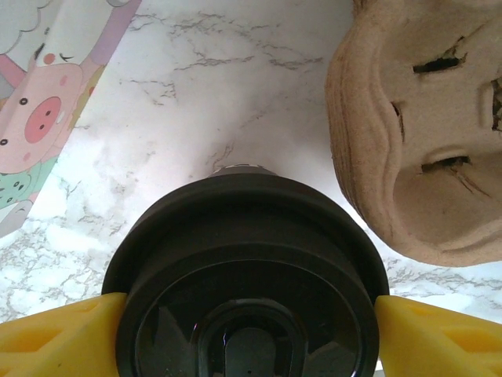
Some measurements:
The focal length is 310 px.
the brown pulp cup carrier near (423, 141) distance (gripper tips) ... 11.2 cm
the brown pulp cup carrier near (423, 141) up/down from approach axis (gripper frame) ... 3.0 cm up
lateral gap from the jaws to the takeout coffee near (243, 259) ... 0.2 cm to the left
